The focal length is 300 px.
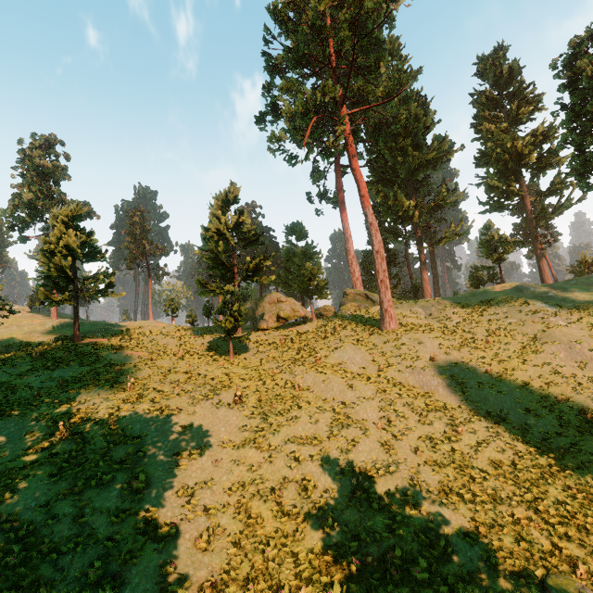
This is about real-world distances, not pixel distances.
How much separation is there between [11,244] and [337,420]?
9337cm

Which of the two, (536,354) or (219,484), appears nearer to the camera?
(219,484)

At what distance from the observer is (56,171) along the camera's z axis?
5253 cm

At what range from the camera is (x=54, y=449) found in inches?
504

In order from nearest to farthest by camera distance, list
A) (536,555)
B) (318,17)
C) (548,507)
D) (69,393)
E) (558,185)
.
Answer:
(536,555)
(548,507)
(69,393)
(318,17)
(558,185)

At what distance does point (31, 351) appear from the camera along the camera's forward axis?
24.9 meters

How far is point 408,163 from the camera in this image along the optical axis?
155 ft

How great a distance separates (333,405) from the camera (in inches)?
692

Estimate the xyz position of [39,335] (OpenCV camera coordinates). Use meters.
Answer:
(-27.86, 4.27, 32.12)

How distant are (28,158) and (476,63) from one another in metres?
78.3

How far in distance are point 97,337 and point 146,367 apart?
1584 centimetres

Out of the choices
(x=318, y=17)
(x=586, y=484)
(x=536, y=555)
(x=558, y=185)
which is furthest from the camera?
(x=558, y=185)

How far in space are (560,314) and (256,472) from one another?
30.2m

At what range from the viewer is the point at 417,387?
20.2m

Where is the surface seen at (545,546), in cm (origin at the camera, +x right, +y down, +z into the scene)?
(865, 868, 1030)

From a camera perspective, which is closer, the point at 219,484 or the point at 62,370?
the point at 219,484

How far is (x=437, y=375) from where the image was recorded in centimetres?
2084

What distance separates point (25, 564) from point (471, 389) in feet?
73.9

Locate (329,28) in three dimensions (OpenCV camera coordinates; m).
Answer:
(3.15, -25.68, 28.39)

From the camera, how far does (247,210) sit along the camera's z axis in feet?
225

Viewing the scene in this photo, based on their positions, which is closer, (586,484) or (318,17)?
(586,484)

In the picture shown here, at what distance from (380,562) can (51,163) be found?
73035 millimetres

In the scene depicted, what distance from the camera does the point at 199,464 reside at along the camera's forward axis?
43.5 feet
